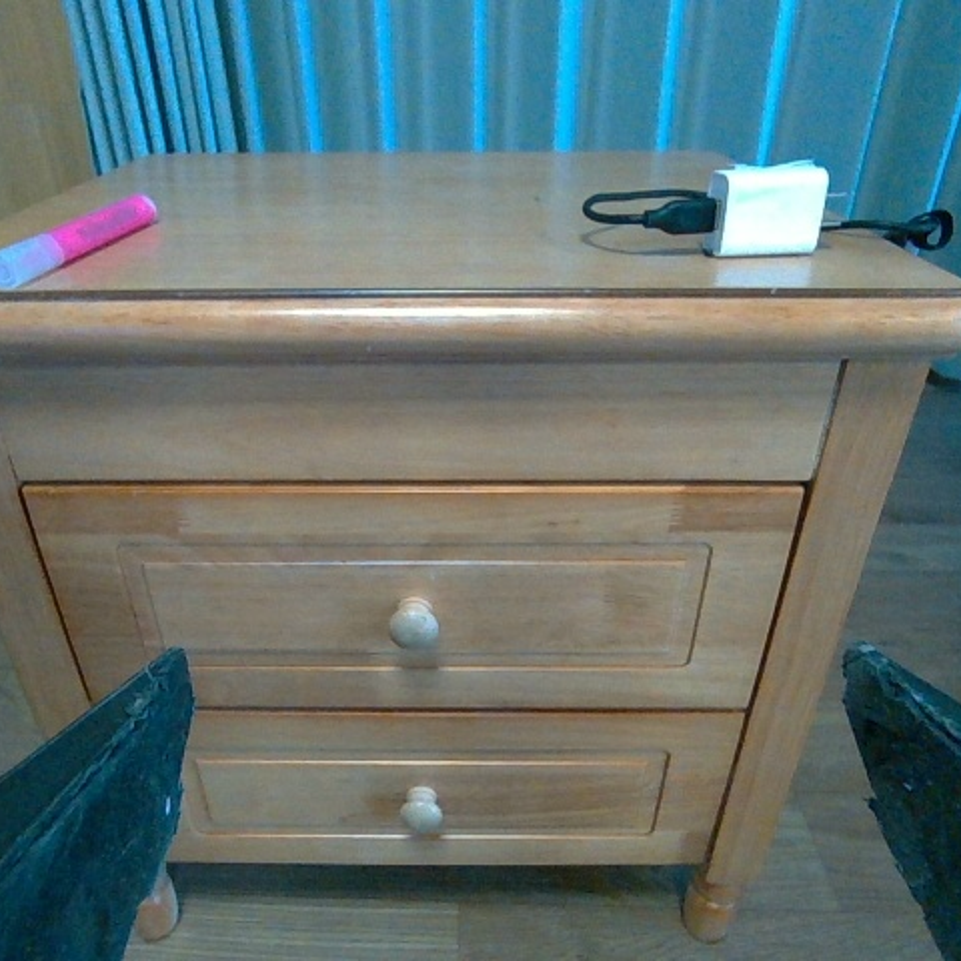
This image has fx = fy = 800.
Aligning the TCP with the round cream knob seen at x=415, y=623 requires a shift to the left.
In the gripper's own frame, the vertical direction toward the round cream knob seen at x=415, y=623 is down.
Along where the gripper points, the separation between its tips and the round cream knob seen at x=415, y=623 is 0.235 meters.
